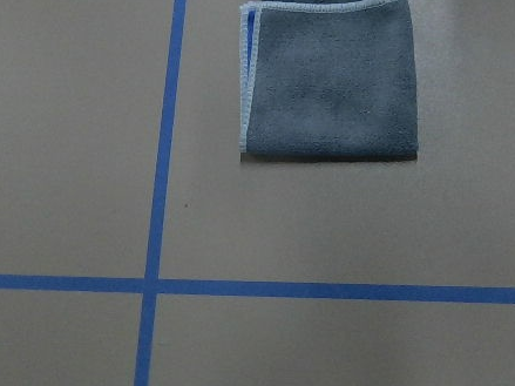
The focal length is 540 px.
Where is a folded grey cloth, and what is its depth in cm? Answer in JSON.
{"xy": [330, 74], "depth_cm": 38.9}
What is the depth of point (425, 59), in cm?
39.4
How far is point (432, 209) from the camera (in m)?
0.367
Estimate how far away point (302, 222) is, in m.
0.376
